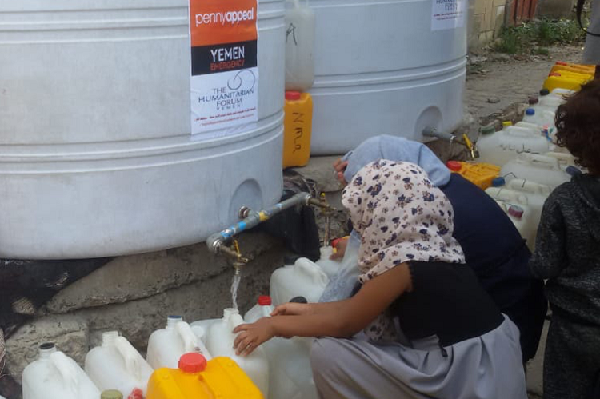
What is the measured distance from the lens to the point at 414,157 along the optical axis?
7.83ft

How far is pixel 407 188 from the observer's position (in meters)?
2.03

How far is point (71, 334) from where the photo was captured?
2711 mm

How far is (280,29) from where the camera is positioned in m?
2.96

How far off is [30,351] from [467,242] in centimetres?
153

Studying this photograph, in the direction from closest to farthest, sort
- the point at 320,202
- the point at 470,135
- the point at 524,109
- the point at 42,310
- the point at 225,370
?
the point at 225,370
the point at 42,310
the point at 320,202
the point at 470,135
the point at 524,109

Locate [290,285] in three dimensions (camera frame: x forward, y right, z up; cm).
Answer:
(273, -4, -31)

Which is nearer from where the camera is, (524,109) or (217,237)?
(217,237)

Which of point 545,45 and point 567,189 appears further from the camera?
point 545,45

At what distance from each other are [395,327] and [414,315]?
0.44ft

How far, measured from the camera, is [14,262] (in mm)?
2607

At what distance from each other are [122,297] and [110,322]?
0.11m

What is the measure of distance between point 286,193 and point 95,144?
3.51 ft

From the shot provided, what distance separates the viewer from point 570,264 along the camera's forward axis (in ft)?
7.30

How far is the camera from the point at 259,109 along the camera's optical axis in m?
2.89

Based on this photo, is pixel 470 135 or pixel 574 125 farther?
pixel 470 135

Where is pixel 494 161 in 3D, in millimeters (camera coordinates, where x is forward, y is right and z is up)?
(4695, 1190, 230)

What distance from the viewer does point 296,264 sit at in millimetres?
2773

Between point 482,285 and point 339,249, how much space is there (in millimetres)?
640

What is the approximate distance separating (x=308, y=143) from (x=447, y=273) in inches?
71.3

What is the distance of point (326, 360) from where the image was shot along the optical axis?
2092 millimetres

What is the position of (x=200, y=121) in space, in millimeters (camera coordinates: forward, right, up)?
(2660, -345, 268)

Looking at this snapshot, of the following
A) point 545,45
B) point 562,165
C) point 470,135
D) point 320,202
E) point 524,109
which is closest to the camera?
point 320,202
